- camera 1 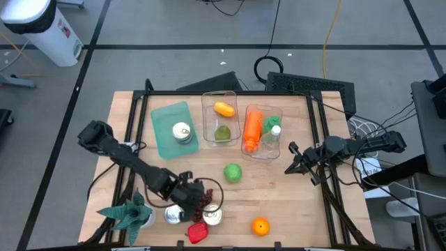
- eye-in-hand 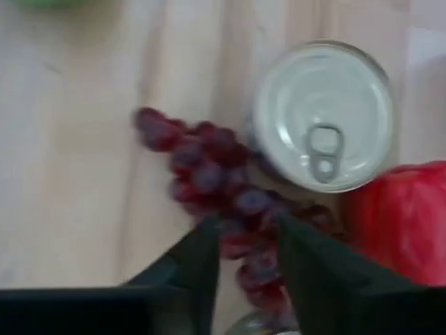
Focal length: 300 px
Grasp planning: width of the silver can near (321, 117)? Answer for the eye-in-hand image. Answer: approx. 0.085 metres
